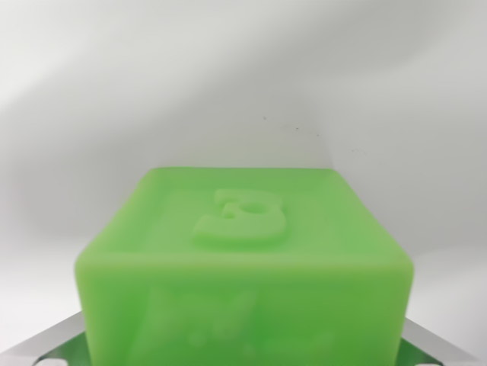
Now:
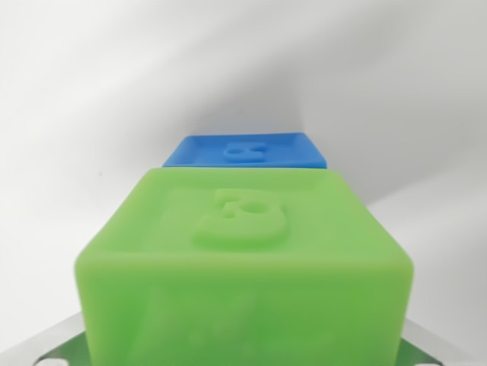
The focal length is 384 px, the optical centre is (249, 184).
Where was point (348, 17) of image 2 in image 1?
out of view
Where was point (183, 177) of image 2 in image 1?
moved
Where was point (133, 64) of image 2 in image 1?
out of view
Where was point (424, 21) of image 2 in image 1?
out of view
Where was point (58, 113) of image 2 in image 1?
[452, 302]
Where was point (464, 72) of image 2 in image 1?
out of view
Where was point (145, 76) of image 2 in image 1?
out of view
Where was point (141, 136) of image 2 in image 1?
out of view
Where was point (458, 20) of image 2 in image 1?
out of view
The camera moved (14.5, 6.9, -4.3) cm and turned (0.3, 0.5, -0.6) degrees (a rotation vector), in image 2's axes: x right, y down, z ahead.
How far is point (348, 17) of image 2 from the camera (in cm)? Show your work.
Match in image 1: out of view, so can't triangulate
Depth by eye ≈ 15.4 cm
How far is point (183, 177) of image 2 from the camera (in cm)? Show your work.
Match in image 1: it moved, so can't triangulate
Depth by eye ≈ 10.5 cm
